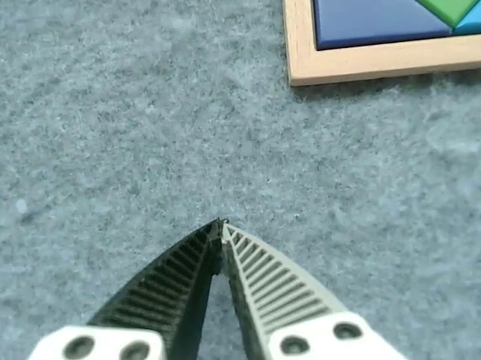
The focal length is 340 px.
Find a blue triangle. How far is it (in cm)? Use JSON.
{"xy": [346, 22], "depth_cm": 12.4}
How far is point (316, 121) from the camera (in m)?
0.132
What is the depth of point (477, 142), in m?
0.127
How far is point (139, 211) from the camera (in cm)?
13.6
